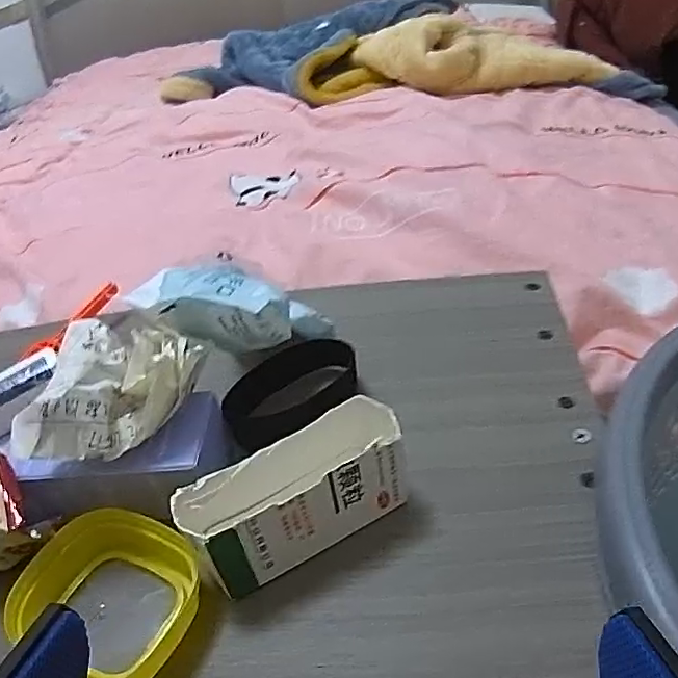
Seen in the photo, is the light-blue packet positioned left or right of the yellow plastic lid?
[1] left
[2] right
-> [2]
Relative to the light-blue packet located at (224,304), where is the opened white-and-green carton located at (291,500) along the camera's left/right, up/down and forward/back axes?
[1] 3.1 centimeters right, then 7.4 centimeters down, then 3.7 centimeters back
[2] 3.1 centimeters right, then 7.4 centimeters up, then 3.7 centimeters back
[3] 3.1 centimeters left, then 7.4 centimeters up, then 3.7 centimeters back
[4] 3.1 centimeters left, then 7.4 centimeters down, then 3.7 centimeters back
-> [1]
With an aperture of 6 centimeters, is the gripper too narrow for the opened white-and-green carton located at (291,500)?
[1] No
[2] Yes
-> [1]
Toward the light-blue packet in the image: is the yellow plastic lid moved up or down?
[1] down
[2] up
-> [2]
